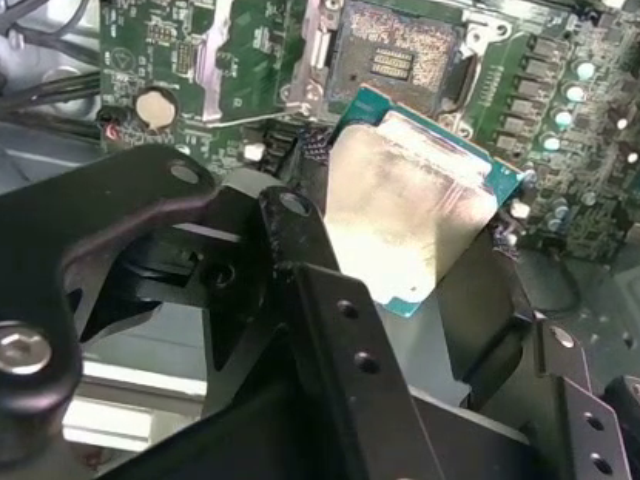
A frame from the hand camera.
[request] What's the z-distance of the cpu cover @ 261,54 from the camera?
[reply] 0.305 m
[request] Is the spot at 148,45 nearer to the point the photo was taken from than the spot at 367,372? Yes or no?
[reply] No
[request] Of the spot at 161,457 and the spot at 414,201, which one is farther from the camera?
[reply] The spot at 414,201
[request] Please tell me the depth of the spot at 2,155 as seen from the camera.
[reply] 0.334 m
